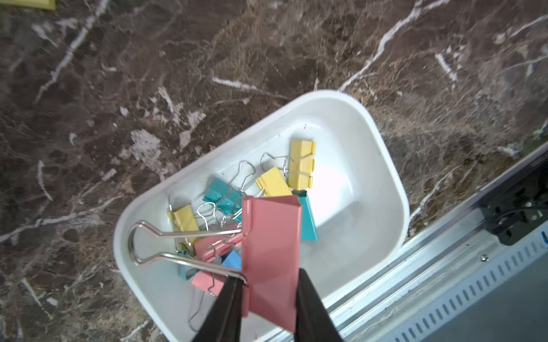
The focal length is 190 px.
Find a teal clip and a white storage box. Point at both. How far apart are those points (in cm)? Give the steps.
Teal clip: pixel (309, 235), depth ≈ 22.2 cm
White storage box: pixel (358, 198), depth ≈ 22.9 cm
Offset in the image plane ≈ 7.2 cm
Depth offset = 22.9 − 22.2 = 0.7 cm
Distance = √(offset in the image plane² + depth offset²) = √(7.2² + 0.7²) = 7.2 cm
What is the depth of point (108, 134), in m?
0.209
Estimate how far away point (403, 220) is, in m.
0.174
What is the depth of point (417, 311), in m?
0.259
